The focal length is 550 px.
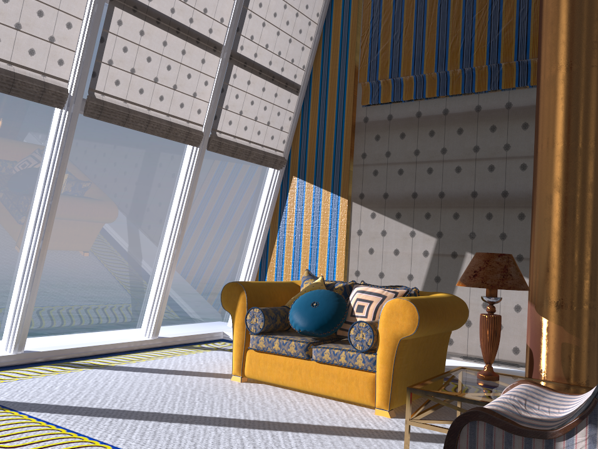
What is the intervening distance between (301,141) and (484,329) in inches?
162

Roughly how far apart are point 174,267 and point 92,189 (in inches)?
903

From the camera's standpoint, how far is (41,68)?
4.39 metres

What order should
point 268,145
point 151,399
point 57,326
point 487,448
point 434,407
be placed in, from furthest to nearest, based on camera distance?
1. point 57,326
2. point 268,145
3. point 151,399
4. point 434,407
5. point 487,448

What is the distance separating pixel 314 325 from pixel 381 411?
2.64ft

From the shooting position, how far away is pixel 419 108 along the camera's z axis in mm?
6151

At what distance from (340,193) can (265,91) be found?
1.47 metres

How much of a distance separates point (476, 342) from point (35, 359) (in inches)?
164

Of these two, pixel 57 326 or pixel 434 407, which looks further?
pixel 57 326

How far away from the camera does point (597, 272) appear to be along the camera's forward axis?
11.5 ft

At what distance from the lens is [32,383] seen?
415cm

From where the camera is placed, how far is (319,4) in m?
6.82

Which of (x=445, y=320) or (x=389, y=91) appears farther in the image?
(x=389, y=91)

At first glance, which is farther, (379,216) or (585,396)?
(379,216)

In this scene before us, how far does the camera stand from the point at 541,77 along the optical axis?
3.80 m

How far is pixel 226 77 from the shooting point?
5931 mm

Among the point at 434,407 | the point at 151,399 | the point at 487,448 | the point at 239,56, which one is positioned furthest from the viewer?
the point at 239,56

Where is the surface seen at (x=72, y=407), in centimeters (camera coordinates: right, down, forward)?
(-146, 118, 359)

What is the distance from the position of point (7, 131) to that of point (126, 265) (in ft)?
27.1

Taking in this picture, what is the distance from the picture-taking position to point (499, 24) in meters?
5.57

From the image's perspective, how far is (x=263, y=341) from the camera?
14.5 ft

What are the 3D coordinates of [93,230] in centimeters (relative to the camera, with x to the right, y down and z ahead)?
(-1000, 28, 2724)

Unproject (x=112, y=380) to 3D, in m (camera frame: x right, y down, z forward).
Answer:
(-1.46, 1.23, 4.38)
